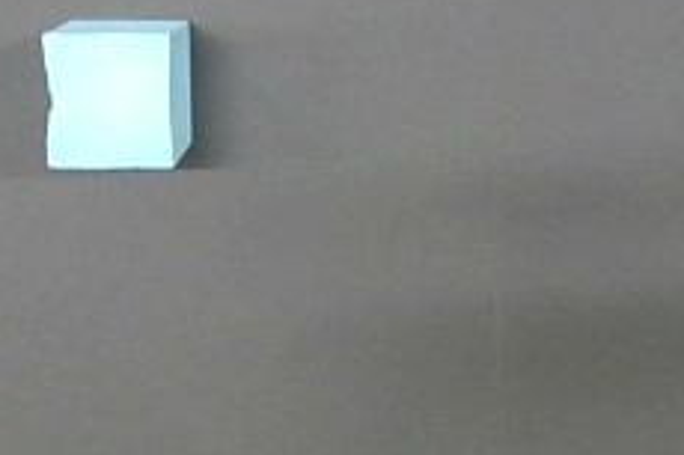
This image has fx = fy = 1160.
[request] How wide is the blue block, for grasping purposes?
[reply] 6.3 centimetres
